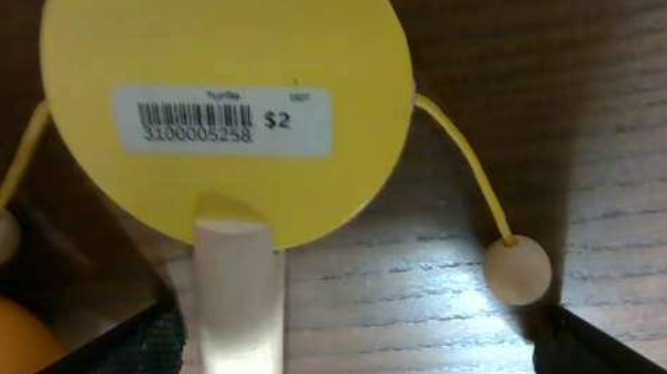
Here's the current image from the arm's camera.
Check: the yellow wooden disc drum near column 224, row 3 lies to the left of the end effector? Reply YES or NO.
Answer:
YES
